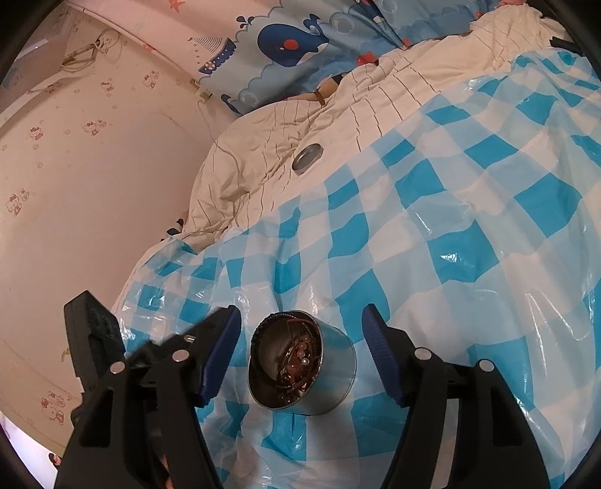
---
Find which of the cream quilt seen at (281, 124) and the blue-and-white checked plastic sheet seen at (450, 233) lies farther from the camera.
The cream quilt.
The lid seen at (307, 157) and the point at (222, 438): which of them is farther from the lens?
The lid seen at (307, 157).
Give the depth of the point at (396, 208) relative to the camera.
Approximately 23.5cm.
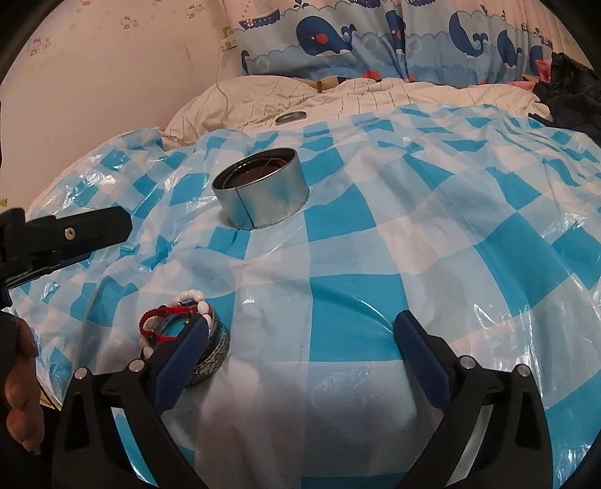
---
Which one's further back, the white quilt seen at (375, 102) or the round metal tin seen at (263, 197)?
The white quilt.
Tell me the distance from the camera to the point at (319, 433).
Approximately 7.5cm.
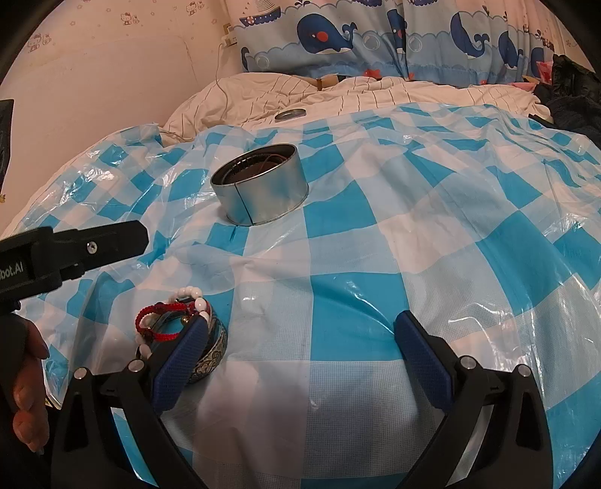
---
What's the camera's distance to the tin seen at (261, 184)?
Approximately 20.3cm.
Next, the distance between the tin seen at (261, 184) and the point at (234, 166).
Approximately 8.8cm.
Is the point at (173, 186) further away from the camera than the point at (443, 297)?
Yes.
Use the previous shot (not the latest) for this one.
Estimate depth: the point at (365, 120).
Approximately 43.6cm.
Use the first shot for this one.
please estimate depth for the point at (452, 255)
Approximately 16.0cm.
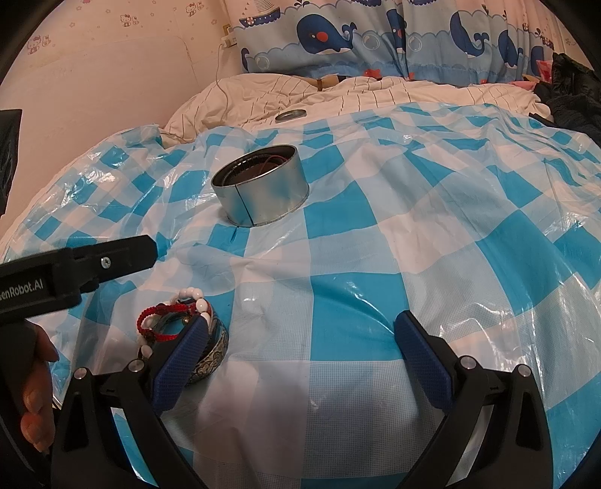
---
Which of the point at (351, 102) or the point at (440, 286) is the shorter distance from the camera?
The point at (440, 286).
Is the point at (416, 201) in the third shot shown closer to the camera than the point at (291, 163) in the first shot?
Yes.
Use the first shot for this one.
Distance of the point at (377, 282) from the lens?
Approximately 20.4cm.
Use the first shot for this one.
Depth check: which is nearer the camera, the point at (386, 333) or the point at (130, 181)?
The point at (386, 333).
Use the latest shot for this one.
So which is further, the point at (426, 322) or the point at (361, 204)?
The point at (361, 204).
